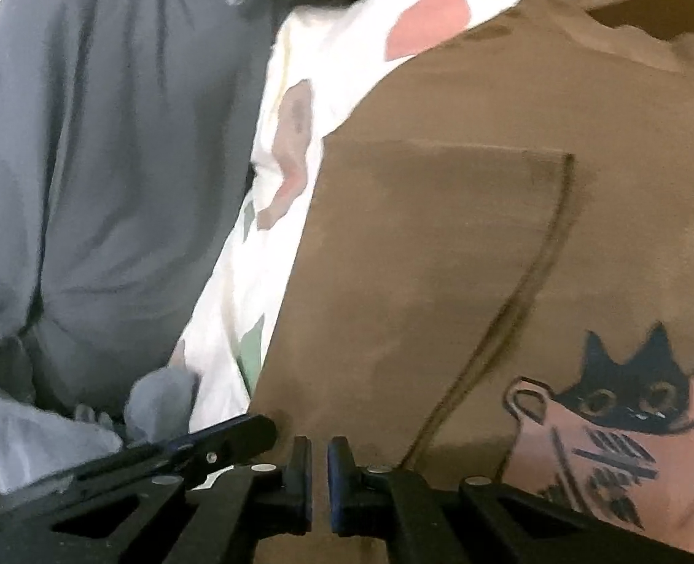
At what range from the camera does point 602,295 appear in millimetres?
140

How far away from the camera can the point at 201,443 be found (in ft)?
0.641

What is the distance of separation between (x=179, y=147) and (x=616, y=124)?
421 millimetres

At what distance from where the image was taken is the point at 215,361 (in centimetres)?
37.5

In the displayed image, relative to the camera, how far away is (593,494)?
0.109 metres

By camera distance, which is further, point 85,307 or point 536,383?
point 85,307

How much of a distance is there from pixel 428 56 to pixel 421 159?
0.082 metres

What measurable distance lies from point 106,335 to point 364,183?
395 millimetres

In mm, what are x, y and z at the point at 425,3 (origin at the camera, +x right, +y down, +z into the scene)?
(57, -197, 276)

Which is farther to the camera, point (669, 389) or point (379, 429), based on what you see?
point (379, 429)

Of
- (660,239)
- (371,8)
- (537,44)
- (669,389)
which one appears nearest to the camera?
(669,389)

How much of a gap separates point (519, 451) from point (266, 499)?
3.57 inches

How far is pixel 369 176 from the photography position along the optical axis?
269 millimetres

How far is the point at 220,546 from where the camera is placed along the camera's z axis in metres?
0.059

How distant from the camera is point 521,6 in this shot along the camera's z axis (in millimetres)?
226

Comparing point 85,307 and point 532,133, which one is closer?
point 532,133

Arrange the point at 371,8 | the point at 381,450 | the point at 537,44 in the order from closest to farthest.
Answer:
the point at 381,450, the point at 537,44, the point at 371,8

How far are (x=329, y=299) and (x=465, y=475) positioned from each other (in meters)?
0.129

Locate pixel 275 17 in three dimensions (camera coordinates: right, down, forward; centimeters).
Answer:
(-7.1, -28.7, 43.0)

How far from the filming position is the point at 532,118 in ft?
0.646

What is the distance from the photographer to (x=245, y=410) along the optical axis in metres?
0.276

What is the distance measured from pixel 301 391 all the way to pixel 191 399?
184 mm

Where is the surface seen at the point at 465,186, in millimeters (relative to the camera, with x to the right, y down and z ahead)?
(57, -47, 213)
